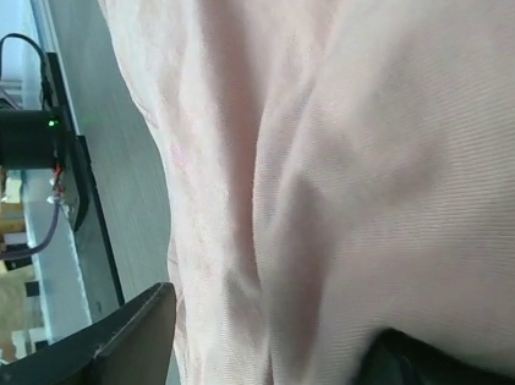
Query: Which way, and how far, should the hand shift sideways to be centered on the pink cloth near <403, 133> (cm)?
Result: 3.0 right
